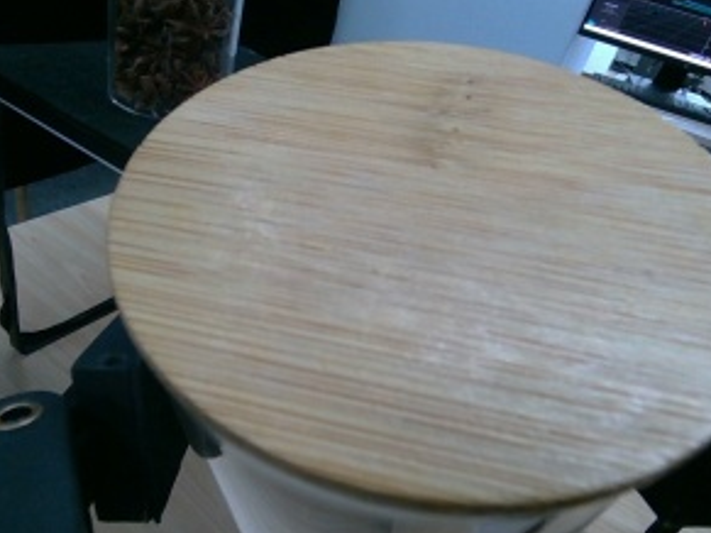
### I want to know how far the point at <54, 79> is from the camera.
Approx. 25.3 cm

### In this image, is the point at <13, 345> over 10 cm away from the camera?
Yes

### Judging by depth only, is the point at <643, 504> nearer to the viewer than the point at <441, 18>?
Yes

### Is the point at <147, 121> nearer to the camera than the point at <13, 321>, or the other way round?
The point at <147, 121>

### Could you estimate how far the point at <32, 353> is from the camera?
Approx. 33.5 cm

